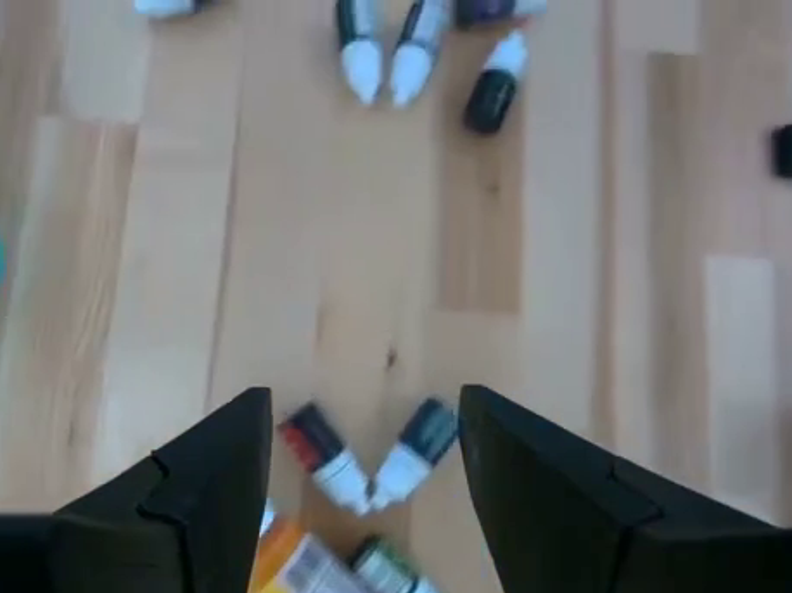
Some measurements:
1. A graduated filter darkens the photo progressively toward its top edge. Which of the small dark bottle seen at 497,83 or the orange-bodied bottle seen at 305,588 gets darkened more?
the small dark bottle
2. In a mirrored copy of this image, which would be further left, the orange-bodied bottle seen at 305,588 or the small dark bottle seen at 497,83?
the small dark bottle
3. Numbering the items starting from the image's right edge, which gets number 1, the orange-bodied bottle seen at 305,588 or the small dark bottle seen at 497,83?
the small dark bottle
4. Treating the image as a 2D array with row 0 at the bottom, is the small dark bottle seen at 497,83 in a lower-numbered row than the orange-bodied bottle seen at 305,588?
no
